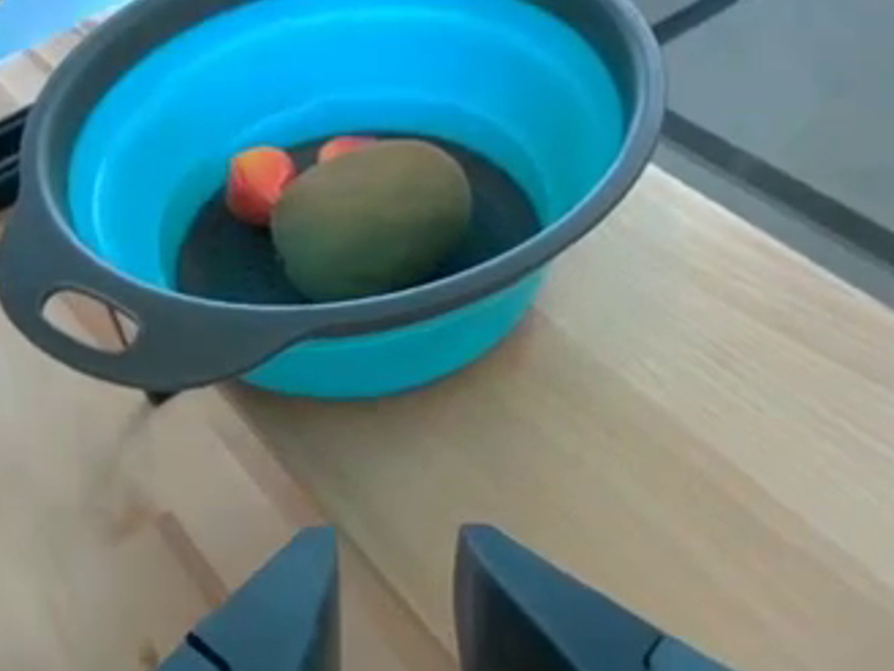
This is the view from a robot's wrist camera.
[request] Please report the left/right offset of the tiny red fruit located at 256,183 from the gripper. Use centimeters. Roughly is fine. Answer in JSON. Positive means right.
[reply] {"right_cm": -4}
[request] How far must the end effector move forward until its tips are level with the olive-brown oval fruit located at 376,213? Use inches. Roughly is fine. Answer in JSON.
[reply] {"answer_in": 8}
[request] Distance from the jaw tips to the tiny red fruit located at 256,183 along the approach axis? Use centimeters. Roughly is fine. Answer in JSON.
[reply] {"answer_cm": 25}
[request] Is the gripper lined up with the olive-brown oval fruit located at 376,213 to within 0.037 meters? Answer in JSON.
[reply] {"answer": true}
